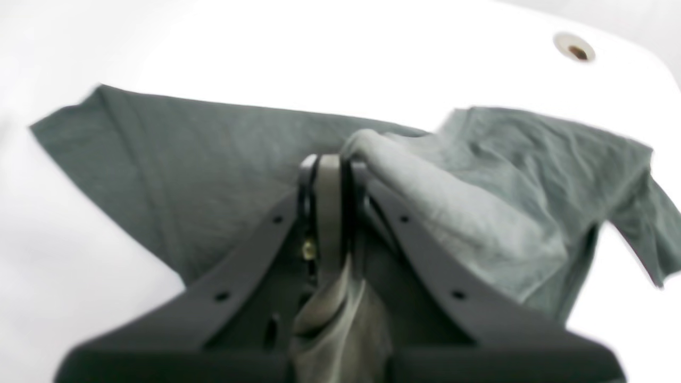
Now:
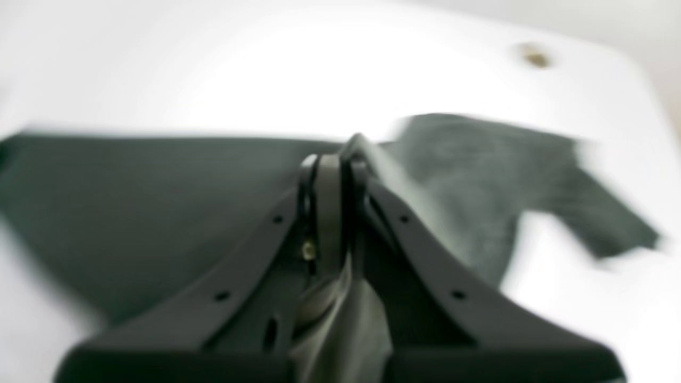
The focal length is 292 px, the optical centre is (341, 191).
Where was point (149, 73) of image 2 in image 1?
[194, 45]
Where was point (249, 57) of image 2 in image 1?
[292, 34]
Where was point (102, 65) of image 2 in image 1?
[149, 34]
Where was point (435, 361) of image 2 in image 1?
on the gripper
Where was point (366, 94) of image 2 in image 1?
[410, 79]
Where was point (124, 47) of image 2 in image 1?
[170, 18]
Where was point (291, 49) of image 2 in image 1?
[335, 28]
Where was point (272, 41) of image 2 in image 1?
[316, 19]
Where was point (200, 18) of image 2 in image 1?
out of view
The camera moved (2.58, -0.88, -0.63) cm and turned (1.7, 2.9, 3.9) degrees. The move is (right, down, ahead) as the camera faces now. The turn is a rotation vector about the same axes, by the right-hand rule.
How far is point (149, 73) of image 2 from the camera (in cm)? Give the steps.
Same point in image 1: (194, 45)
Lens distortion: small
Corrected for the turn = (194, 45) rotated by (-1.7, -2.9, -3.9) degrees = (168, 63)
Disparity in x = 168 - 149 = 19 px
Pixels from centre = 168 - 341 = -173 px
Depth = (focal length * move right - pixels from centre * move ahead) / disparity = (292 * 2.58 - (-173) * (-0.63)) / 19 = (753.36 - 108.99) / 19 = 644.37 / 19 = 33.9 cm
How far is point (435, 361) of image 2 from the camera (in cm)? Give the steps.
Same point in image 1: it moves with the camera, so can't triangulate
Depth by eye ≈ 3.8 cm
